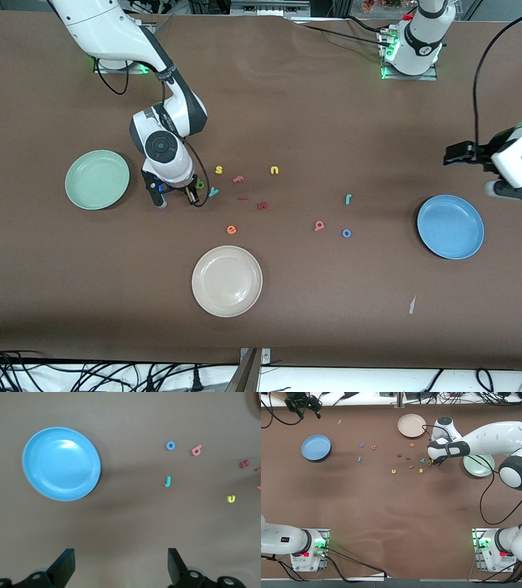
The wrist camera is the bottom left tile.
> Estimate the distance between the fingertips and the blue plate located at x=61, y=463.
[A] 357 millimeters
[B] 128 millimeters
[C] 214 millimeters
[A]
